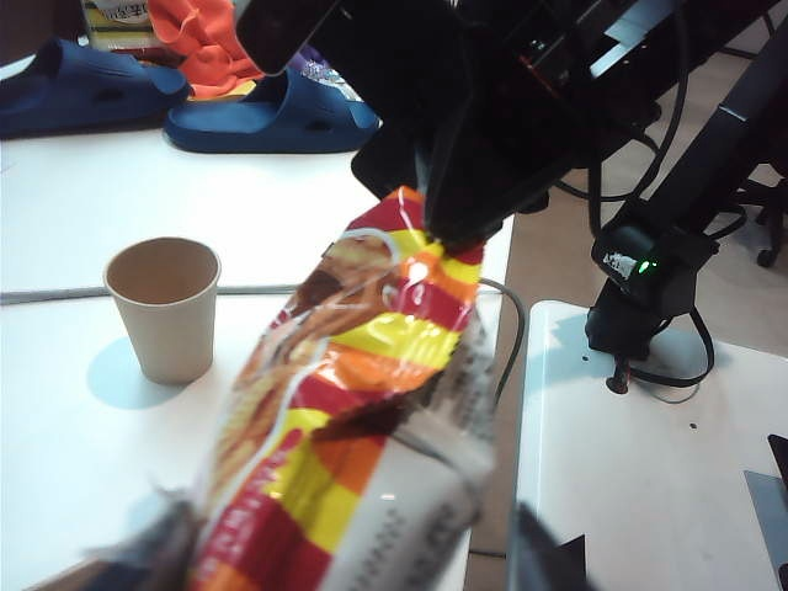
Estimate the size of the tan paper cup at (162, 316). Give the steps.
Actual size ≈ 10.9 cm
Opposite edges: (162, 238), (162, 383)
Apparent size = 383 - 238 = 145 px
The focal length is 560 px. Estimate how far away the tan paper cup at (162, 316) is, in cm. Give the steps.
Depth = focal length × actual size / apparent size = 560 × 10.9 / 145 = 42.1 cm
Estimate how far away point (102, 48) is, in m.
0.756
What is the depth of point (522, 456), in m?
0.437
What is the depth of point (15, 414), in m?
0.389
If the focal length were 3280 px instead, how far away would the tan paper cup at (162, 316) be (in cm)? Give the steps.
Depth = focal length × actual size / apparent size = 3280 × 10.9 / 145 = 246.6 cm
